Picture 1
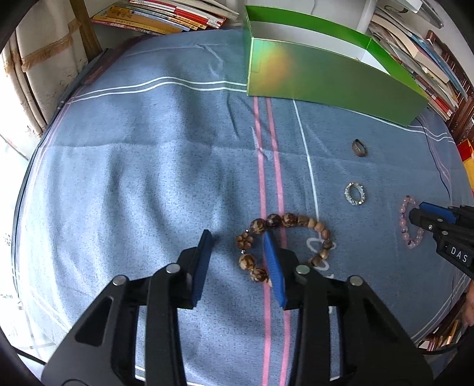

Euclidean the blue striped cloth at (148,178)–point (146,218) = 3.5 centimetres
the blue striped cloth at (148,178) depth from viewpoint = 14.5 centimetres
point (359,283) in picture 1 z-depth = 5.8 centimetres
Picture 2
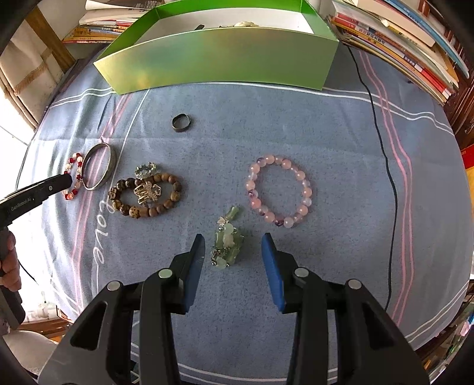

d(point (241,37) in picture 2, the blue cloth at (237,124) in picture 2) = 8.8 centimetres
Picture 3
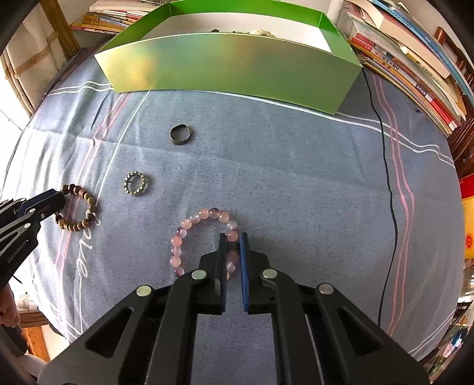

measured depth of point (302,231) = 13.1 centimetres
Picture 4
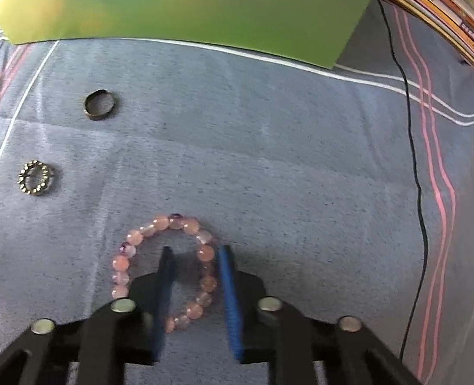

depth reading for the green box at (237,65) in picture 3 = 13.6 centimetres
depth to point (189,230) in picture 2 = 14.2 centimetres
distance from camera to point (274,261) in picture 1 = 8.5 centimetres
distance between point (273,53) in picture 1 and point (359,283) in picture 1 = 18.1 centimetres
